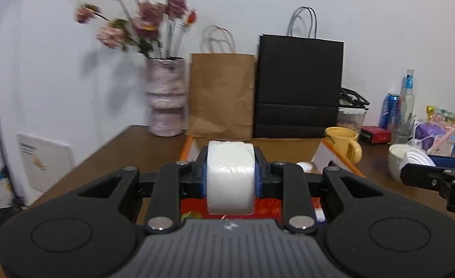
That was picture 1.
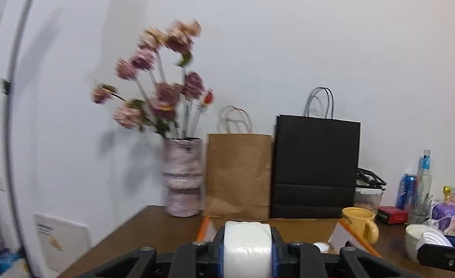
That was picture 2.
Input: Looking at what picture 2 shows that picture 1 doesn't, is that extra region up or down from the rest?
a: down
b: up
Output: b
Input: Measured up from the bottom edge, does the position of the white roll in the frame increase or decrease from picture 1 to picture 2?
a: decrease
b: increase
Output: a
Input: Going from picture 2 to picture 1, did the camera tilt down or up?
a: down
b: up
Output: a
